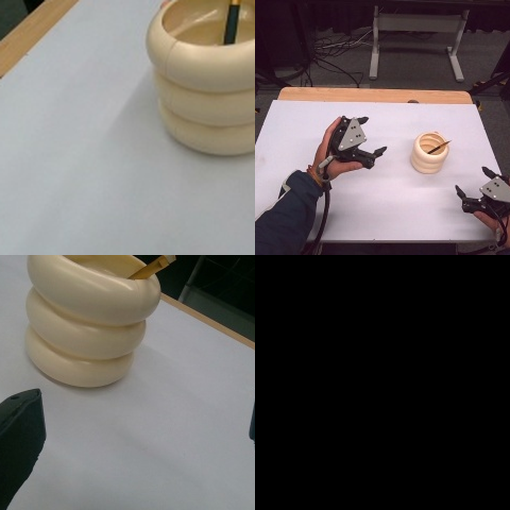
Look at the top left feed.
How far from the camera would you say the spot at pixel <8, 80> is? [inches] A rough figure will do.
It's about 17 inches away.

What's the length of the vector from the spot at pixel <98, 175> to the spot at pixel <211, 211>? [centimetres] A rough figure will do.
About 9 centimetres, straight-line.

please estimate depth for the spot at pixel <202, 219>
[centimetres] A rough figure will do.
About 26 centimetres.

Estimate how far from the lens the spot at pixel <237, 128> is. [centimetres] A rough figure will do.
About 26 centimetres from the camera.

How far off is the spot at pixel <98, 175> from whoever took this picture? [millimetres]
298 millimetres or so.

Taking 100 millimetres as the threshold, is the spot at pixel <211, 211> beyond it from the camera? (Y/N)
Y

